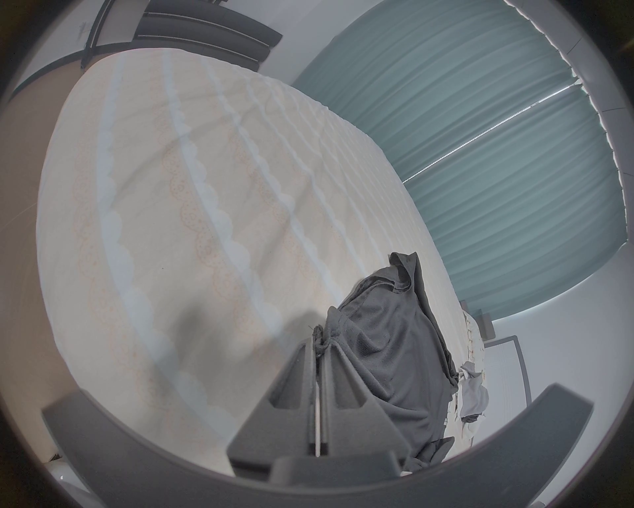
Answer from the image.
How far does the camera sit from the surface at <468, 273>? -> About 127.8 cm from the camera.
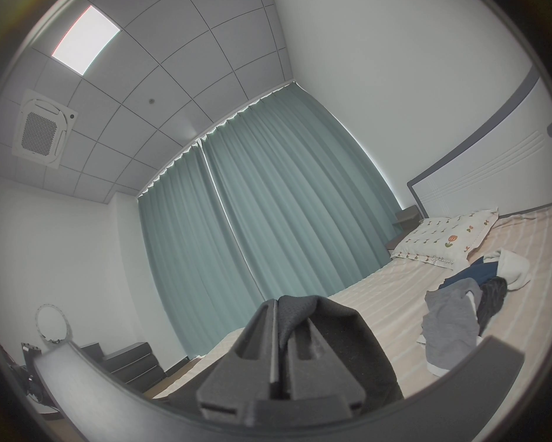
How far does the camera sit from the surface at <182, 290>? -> About 176.4 cm from the camera.
